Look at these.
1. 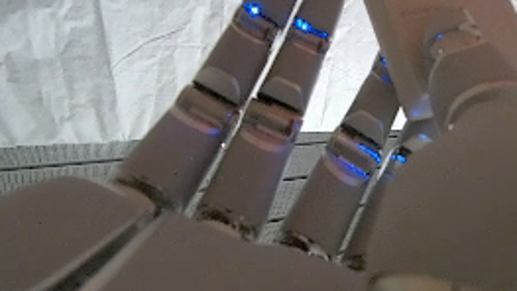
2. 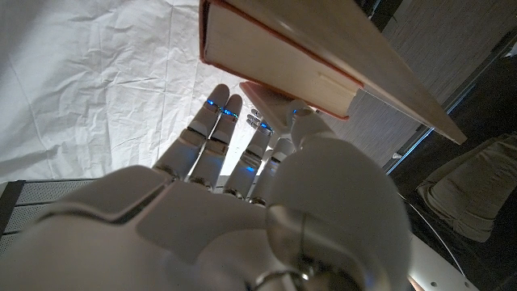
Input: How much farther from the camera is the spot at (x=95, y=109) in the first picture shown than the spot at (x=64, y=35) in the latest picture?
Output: 38.6 centimetres.
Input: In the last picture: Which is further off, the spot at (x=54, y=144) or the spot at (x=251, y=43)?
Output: The spot at (x=54, y=144).
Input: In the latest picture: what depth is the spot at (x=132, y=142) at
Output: 83.9 centimetres.
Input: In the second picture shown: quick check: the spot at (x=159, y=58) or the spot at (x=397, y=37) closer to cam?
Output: The spot at (x=159, y=58).
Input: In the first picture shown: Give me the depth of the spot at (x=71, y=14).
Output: 80.1 centimetres.
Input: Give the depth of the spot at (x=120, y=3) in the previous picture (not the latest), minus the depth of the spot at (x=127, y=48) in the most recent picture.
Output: 16.7 centimetres.
